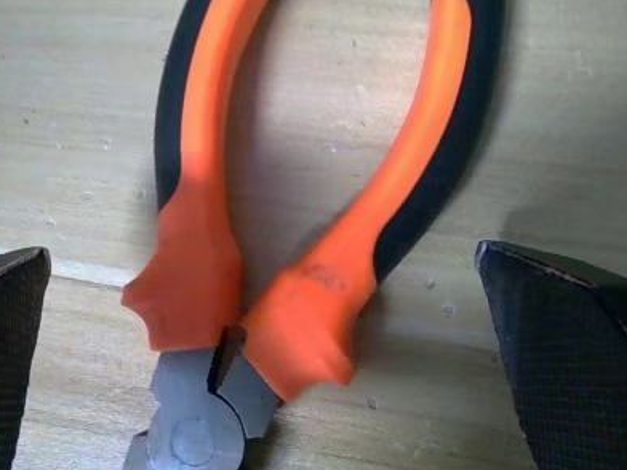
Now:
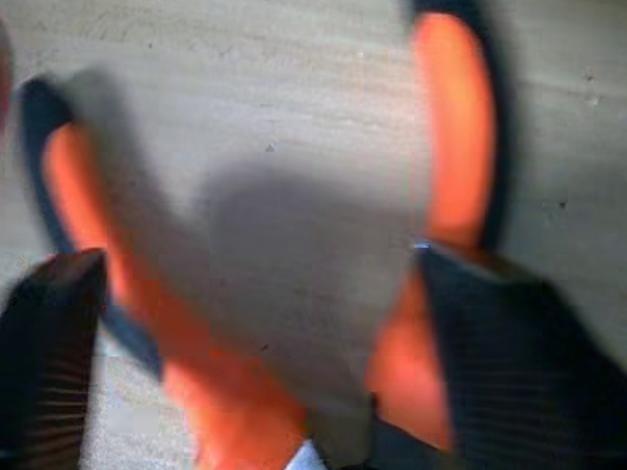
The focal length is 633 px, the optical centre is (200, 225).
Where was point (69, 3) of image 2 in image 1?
out of view
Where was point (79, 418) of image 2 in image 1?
on the gripper
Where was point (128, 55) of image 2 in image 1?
out of view
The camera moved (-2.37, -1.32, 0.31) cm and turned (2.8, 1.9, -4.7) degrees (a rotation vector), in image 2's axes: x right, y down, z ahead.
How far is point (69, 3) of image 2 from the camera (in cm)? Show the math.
Same point in image 1: out of view, so can't triangulate
Depth ≈ 15.0 cm
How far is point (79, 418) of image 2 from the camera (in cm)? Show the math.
Same point in image 1: it moves with the camera, so can't triangulate
Depth ≈ 8.5 cm
